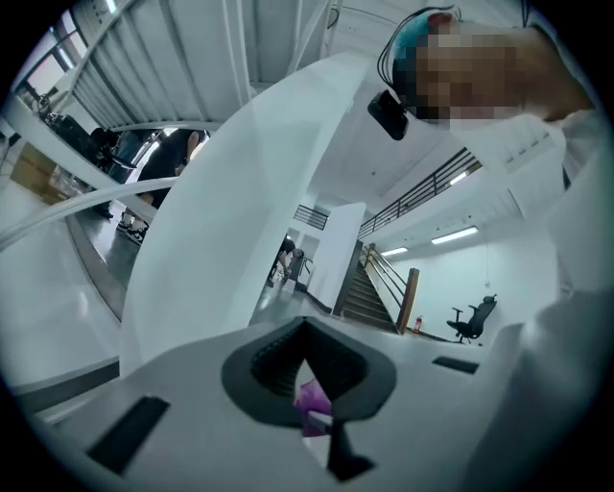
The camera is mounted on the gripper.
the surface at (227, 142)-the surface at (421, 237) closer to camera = surface at (227, 142)
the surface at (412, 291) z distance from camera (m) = 2.2
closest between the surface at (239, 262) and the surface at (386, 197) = surface at (239, 262)
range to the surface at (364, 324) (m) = 2.1
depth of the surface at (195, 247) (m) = 0.2
